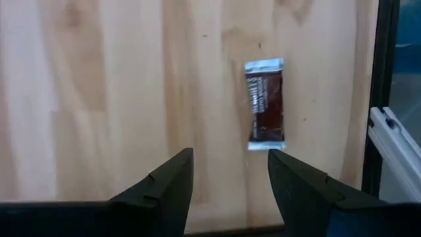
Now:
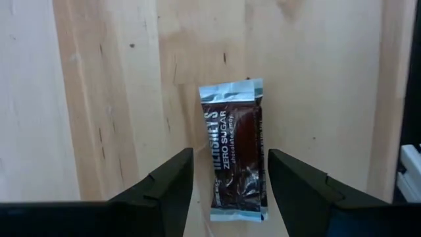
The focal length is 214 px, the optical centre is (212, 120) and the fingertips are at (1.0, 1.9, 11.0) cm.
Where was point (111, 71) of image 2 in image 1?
[191, 51]
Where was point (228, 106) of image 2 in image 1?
[262, 74]
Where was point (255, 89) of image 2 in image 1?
[278, 65]
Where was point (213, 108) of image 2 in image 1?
[252, 75]
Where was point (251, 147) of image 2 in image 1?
[276, 99]
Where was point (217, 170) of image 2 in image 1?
[256, 113]
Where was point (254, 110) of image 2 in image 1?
[278, 77]
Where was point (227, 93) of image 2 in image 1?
[261, 67]
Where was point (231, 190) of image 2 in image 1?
[264, 126]
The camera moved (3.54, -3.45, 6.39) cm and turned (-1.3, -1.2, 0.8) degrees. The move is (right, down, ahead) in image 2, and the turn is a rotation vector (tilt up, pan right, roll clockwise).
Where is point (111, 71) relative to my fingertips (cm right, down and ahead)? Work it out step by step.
Same point in image 1: (191, 51)
Lens distortion: small
With the camera's turn undone = (191, 51) rotated by (1.3, 1.2, -0.8) degrees = (194, 46)
Disparity in x = 194 - 111 = 83 px
Pixels from centre = 194 - 212 = -18 px
Depth = (focal length × move right - pixels from centre × move ahead) / disparity = (214 × 3.54 - (-18) × 6.39) / 83 = (757.56 - (-115.02)) / 83 = 872.58 / 83 = 10.5 cm
Right of the camera = (x - centre x) × depth / focal length = (111 - 212) × 10.5 / 214 = -5.0 cm
Down from the camera = (y - centre y) × depth / focal length = (71 - 120) × 10.5 / 214 = -2.4 cm
Offset = (right, down, depth) - fingertips = (-5.0, -2.4, 10.5) - (1.0, 1.9, 11.0) = (-6.0, -4.3, -0.5) cm
Between the fingers? no
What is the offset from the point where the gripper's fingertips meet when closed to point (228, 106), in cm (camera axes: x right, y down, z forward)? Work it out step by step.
Same point in image 1: (262, 74)
Lens distortion: small
With the camera's turn undone = (262, 74) rotated by (1.3, 1.2, -0.8) degrees = (266, 68)
Disparity in x = 266 - 228 = 38 px
Pixels from centre = 266 - 212 = 54 px
Depth = (focal length × move right - pixels from centre × move ahead) / disparity = (214 × 3.54 - 54 × 6.39) / 38 = (757.56 - 345.06) / 38 = 412.5 / 38 = 10.9 cm
Right of the camera = (x - centre x) × depth / focal length = (228 - 212) × 10.9 / 214 = 0.8 cm
Down from the camera = (y - centre y) × depth / focal length = (106 - 120) × 10.9 / 214 = -0.7 cm
Offset = (right, down, depth) - fingertips = (0.8, -0.7, 10.9) - (1.0, 1.9, 11.0) = (-0.2, -2.6, -0.1) cm
Between the fingers? no
